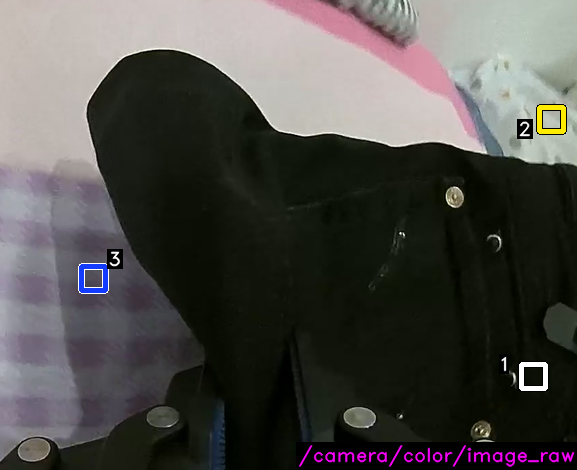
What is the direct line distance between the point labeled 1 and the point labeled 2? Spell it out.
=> Ninety-seven centimetres
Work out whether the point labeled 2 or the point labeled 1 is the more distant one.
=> The point labeled 2
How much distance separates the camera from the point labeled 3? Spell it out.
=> Seventeen centimetres
